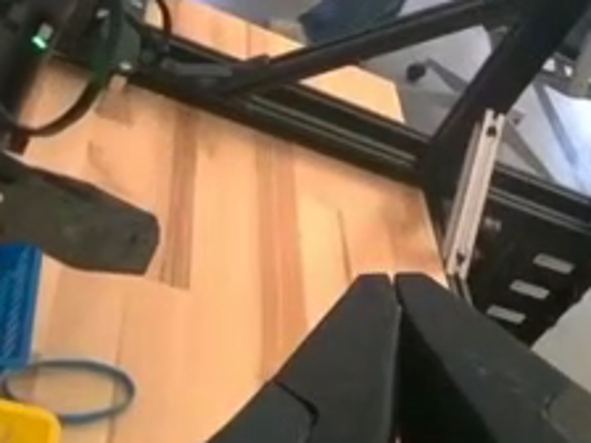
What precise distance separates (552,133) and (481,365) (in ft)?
10.676

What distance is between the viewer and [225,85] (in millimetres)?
745

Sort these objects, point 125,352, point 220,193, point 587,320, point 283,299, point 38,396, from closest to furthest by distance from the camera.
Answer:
point 38,396 < point 125,352 < point 283,299 < point 220,193 < point 587,320

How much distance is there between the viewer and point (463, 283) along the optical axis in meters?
0.745

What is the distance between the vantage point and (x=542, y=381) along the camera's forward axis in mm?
75

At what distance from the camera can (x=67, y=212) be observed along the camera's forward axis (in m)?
0.263

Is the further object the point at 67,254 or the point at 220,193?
the point at 220,193

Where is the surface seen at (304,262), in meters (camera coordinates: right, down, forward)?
(0.008, 0.031, 0.669)

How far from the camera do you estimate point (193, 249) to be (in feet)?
2.035

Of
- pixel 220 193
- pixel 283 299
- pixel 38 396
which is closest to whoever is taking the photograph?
pixel 38 396

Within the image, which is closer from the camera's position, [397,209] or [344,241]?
[344,241]

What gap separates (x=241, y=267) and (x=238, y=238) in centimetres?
2.9

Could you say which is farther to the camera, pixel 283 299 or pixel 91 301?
pixel 283 299

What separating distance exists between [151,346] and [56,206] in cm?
28.9

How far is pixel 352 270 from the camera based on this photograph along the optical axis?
68.8cm

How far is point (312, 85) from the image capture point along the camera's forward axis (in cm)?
84.9

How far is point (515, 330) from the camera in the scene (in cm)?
96.2

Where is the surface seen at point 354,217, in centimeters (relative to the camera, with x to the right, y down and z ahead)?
(5.2, -0.4, 74.1)

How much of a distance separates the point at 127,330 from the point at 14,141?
25.0cm

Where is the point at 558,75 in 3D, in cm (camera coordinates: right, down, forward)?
(79.1, -44.2, 252.5)

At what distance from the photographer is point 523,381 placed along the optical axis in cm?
7.5
